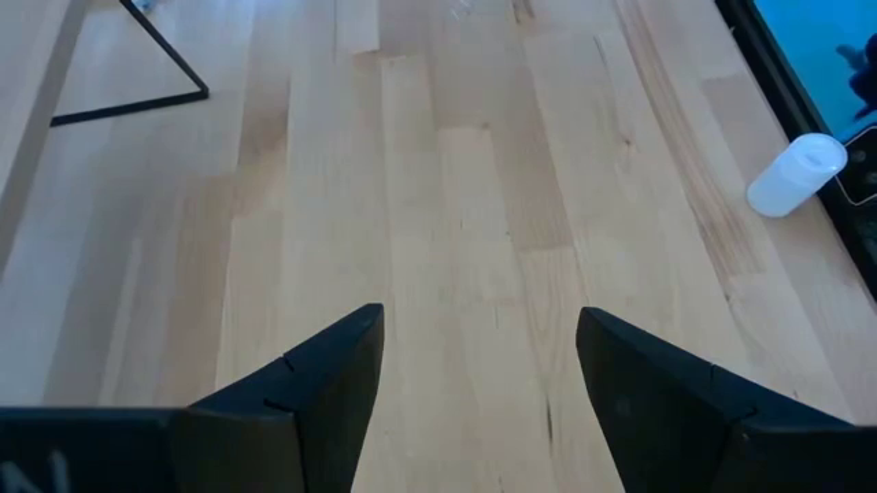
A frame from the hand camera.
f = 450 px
Getting the TCP in line with the white bottle located at (794, 174) takes 8.7 inches right and 0.2 inches up.
The fingertips would draw even with the white bottle located at (794, 174) after a forward move of 7.7 inches.
